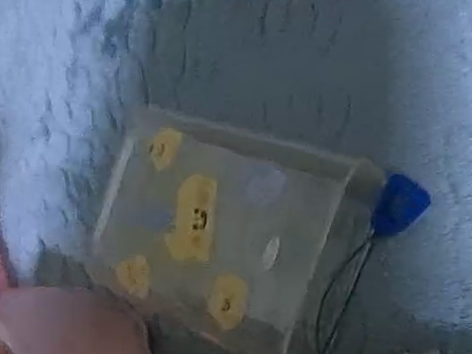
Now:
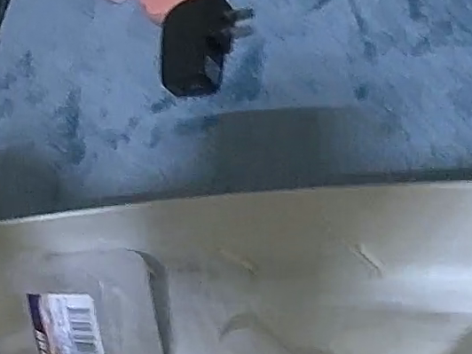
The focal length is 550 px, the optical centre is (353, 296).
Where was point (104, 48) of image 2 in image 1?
out of view
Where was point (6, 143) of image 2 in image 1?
out of view
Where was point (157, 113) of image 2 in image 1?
out of view
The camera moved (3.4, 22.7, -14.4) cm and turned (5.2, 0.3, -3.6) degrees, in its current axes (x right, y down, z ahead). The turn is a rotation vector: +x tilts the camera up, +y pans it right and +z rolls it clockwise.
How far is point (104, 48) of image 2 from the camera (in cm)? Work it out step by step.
Match in image 1: out of view, so can't triangulate
Estimated depth ≈ 30.2 cm
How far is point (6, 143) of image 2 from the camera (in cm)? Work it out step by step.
Match in image 1: out of view, so can't triangulate
Estimated depth ≈ 32.0 cm
